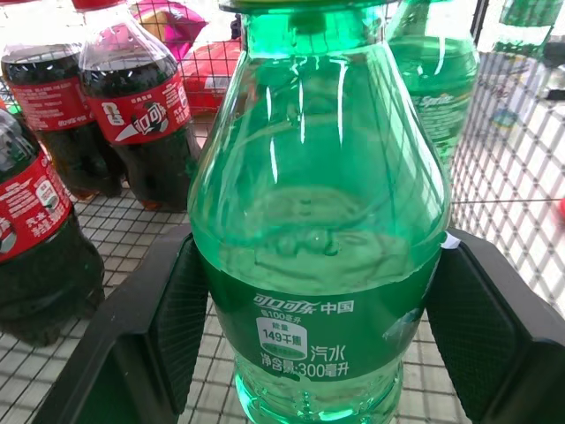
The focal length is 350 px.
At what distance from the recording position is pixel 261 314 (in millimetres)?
69

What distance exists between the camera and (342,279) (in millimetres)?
63

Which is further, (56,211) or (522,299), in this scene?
(56,211)

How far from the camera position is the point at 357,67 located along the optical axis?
0.065m

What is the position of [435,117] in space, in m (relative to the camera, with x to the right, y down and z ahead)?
(0.087, -0.050, 0.193)

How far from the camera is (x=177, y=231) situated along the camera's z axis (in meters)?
0.081

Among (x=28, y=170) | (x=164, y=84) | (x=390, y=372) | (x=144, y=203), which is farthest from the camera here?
(x=144, y=203)

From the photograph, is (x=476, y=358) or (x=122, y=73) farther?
(x=122, y=73)

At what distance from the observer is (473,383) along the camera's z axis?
70 mm

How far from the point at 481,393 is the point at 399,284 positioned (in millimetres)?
28

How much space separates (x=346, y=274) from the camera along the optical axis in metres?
0.063

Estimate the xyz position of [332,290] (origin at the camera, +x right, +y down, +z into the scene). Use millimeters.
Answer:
(10, 15, 64)

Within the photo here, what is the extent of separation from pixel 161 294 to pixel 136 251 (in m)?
0.213

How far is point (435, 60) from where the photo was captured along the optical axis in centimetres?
18.0

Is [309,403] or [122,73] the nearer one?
[309,403]

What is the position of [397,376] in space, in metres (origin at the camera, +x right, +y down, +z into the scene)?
(0.034, 0.048, 0.099)

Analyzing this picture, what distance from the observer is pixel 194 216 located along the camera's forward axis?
72 millimetres

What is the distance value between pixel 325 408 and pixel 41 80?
26.2 cm

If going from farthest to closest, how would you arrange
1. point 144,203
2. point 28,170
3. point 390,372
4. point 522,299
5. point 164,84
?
point 144,203 → point 164,84 → point 28,170 → point 390,372 → point 522,299

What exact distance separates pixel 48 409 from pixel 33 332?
17.7 centimetres

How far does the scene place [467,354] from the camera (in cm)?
7.1

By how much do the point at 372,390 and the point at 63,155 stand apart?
0.267m
